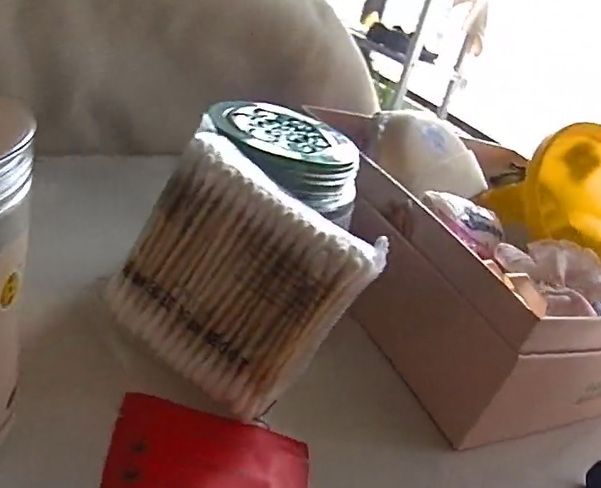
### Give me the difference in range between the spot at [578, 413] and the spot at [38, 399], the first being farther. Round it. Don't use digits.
Nine centimetres

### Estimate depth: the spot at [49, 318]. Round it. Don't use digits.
Twenty-four centimetres

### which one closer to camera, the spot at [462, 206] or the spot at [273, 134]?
The spot at [273, 134]

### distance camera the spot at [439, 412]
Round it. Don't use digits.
Twenty-six centimetres

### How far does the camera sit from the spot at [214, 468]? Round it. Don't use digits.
Twenty centimetres

